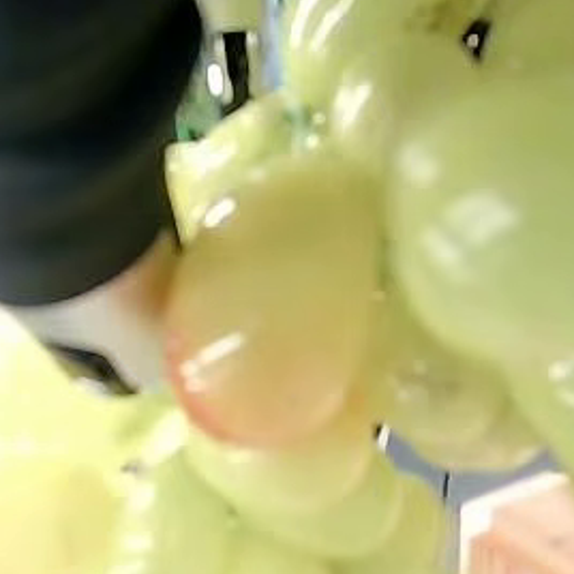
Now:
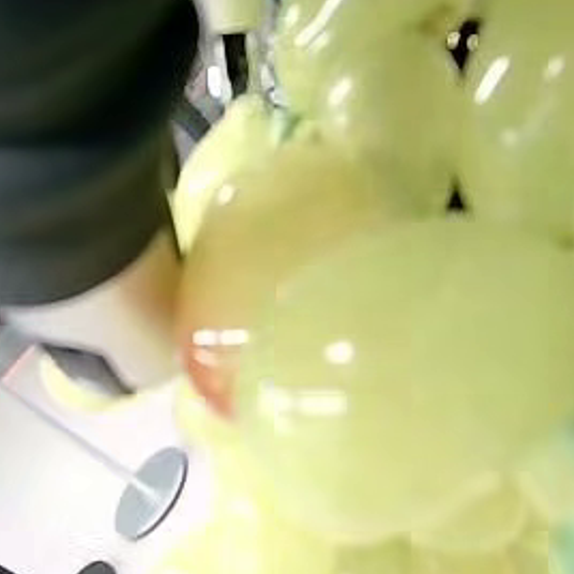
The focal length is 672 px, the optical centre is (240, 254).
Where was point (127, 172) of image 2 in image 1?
on the gripper
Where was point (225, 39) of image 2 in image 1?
on the gripper
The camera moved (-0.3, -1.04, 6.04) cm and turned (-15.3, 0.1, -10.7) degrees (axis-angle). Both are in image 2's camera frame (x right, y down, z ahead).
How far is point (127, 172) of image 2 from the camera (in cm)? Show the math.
Same point in image 1: it moves with the camera, so can't triangulate
Depth ≈ 6.5 cm
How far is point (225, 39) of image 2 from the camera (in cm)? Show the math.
Same point in image 1: it moves with the camera, so can't triangulate
Depth ≈ 14.7 cm
